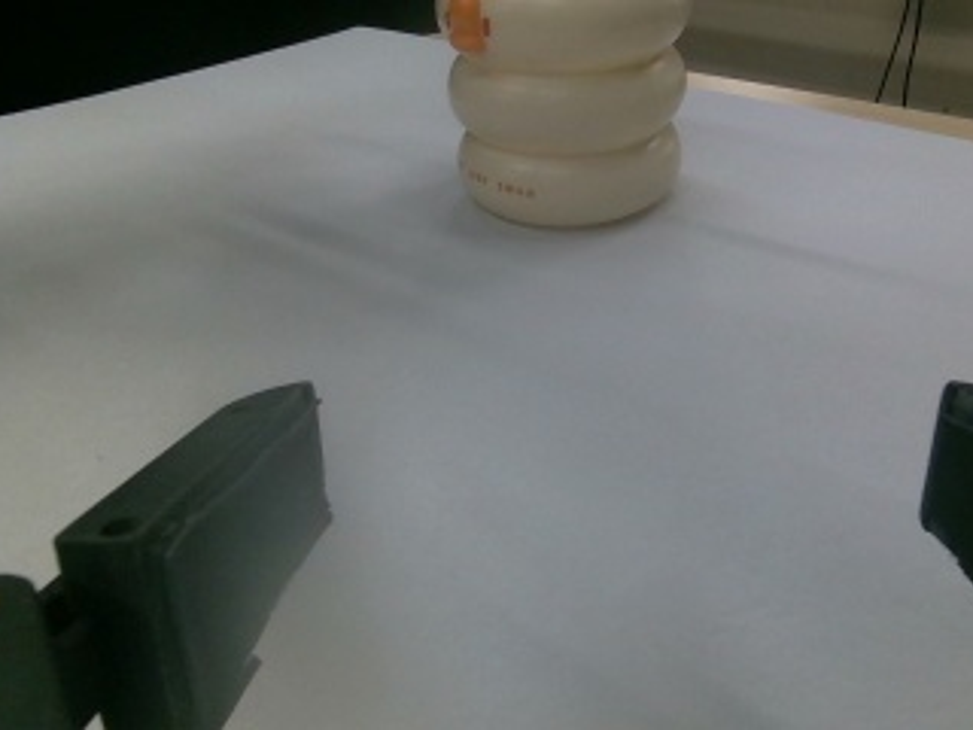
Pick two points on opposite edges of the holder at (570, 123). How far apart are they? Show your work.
Real size ≈ 8.9 cm
Edges: (457, 114), (673, 114)
Size in pixels = 673 - 457 = 216 px
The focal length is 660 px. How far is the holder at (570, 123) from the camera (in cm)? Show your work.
Distance = focal length · real size / size in pixels = 660 · 8.9 / 216 = 27.2 cm
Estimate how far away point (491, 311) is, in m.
0.242
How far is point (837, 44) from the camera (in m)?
1.338
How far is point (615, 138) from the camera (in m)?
0.262
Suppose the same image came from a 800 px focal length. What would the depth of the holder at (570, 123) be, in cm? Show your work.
Distance = focal length · real size / size in pixels = 800 · 8.9 / 216 = 33.0 cm
